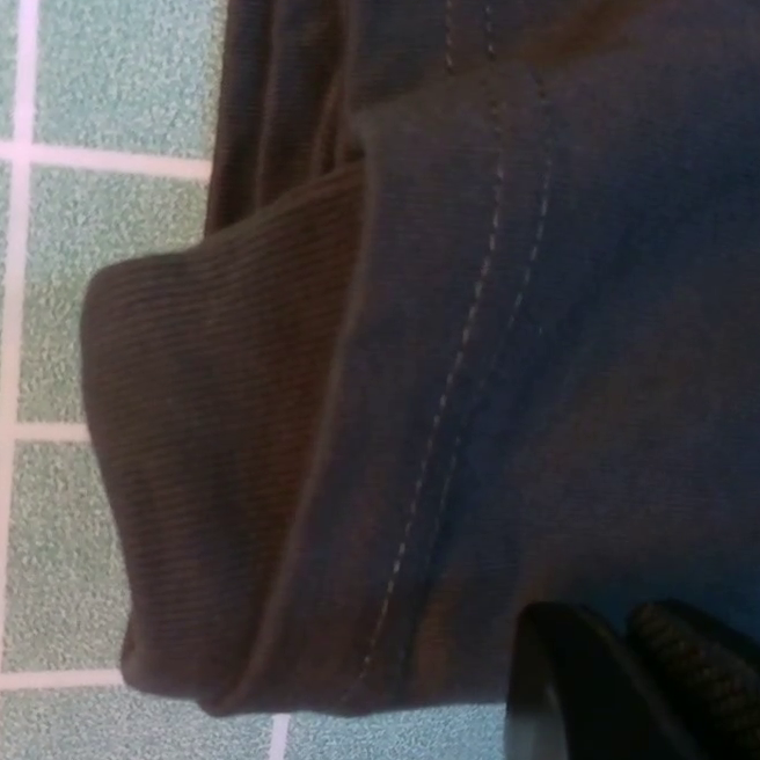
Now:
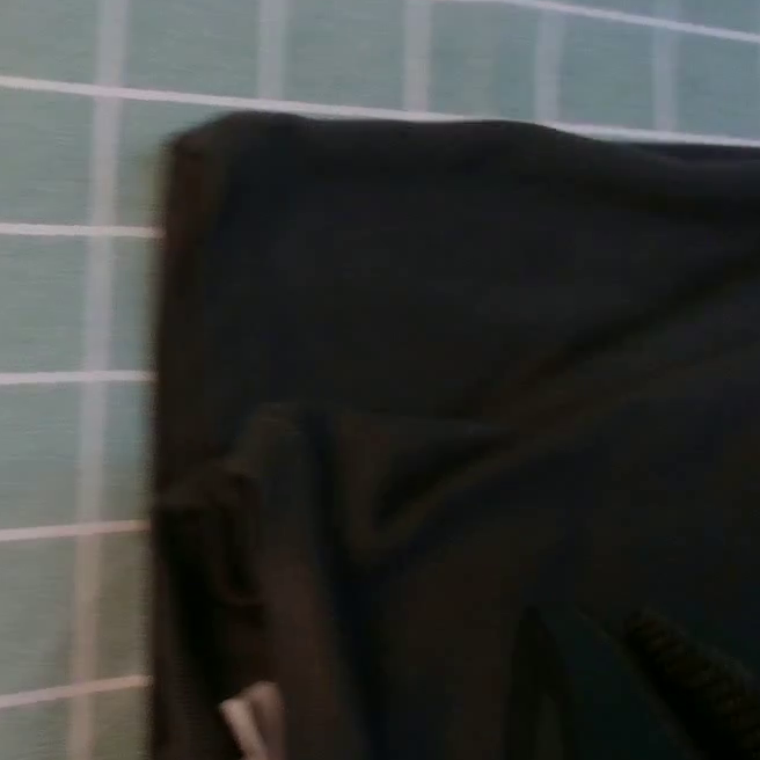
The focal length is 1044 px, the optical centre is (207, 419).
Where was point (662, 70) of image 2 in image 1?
out of view
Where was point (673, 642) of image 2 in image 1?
on the gripper
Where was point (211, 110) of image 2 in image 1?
out of view
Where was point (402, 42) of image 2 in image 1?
out of view
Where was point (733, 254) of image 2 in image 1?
out of view
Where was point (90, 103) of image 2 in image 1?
out of view
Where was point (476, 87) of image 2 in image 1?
out of view
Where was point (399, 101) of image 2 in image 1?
out of view
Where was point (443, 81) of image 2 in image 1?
out of view
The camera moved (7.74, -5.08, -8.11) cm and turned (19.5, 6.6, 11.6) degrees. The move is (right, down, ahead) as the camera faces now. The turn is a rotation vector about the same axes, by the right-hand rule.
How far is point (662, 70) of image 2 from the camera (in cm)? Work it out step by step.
Same point in image 1: out of view, so can't triangulate
Depth: about 35.3 cm
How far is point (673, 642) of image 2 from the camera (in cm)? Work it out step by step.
Same point in image 1: it moves with the camera, so can't triangulate
Depth: about 10.5 cm
